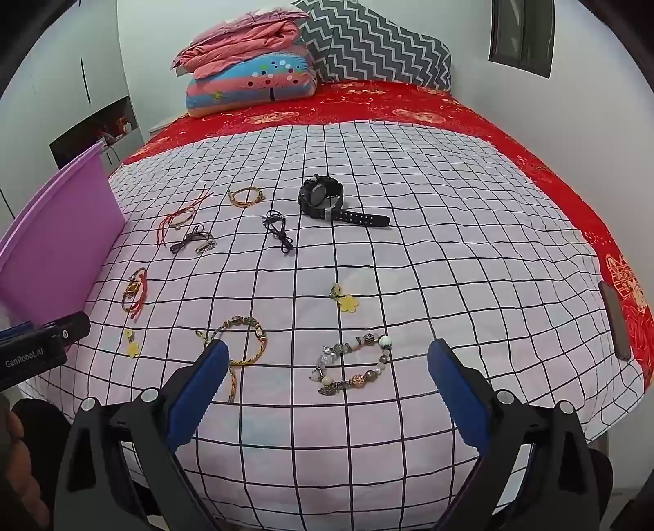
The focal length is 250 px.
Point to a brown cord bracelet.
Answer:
(191, 241)

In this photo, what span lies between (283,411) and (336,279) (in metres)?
0.15

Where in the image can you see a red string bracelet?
[179,218]

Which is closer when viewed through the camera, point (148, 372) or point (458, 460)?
point (458, 460)

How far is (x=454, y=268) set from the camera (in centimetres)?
28.2

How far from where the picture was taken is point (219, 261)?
1.010 ft

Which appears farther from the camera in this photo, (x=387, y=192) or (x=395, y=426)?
(x=387, y=192)

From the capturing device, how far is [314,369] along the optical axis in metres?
0.22

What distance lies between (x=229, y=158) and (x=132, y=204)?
0.866 ft

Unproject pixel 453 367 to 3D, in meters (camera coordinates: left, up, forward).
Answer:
(-0.046, -0.033, 0.082)

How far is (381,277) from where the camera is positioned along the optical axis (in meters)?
0.29

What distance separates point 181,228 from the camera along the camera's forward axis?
0.36 meters

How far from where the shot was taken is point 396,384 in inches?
8.20

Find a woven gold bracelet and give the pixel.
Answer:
(245,341)

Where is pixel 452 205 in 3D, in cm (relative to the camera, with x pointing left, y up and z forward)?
(-20.7, 12.3, 37.1)

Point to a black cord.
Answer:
(278, 228)

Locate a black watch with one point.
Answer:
(327, 200)

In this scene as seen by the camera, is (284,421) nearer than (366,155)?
Yes

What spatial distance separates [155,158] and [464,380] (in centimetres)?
95.2

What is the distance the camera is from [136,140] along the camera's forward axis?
1576mm

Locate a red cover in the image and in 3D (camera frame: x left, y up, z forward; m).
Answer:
[408,106], at (-0.359, 0.774, 0.895)

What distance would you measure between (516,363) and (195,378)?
0.29m

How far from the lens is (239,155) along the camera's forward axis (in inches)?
21.11
